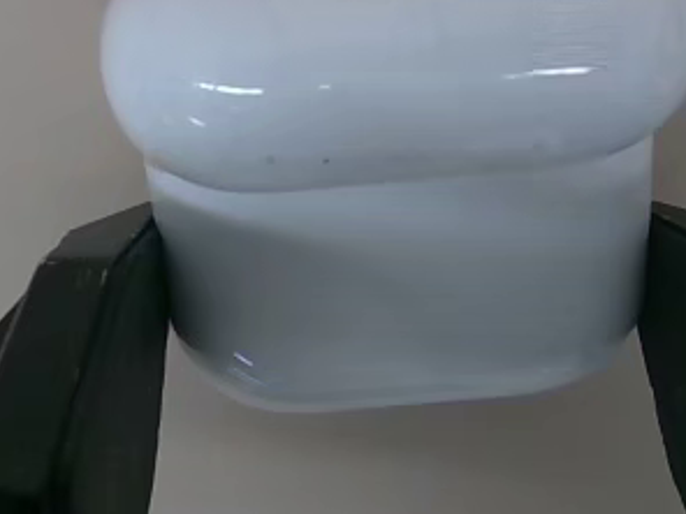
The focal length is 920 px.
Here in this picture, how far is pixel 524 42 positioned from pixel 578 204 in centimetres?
1.8

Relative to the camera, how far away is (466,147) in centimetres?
7.7

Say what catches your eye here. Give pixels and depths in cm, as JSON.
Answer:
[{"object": "white case", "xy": [404, 149], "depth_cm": 7.7}]

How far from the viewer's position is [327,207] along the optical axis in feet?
0.277

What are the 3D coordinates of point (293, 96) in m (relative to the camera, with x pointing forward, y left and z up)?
(0.074, 0.004, 0.013)

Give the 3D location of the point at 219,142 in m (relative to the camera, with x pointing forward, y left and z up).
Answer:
(0.076, 0.010, 0.010)

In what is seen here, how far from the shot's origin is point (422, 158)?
78 mm

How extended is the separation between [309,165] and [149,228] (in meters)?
0.020

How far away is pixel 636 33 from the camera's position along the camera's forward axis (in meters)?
0.074

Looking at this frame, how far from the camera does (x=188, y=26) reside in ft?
0.246

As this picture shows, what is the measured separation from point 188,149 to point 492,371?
0.038 meters

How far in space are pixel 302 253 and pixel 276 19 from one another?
0.023 metres

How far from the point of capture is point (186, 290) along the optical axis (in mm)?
91

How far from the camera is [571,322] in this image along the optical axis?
9.0cm

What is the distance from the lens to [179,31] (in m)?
0.075
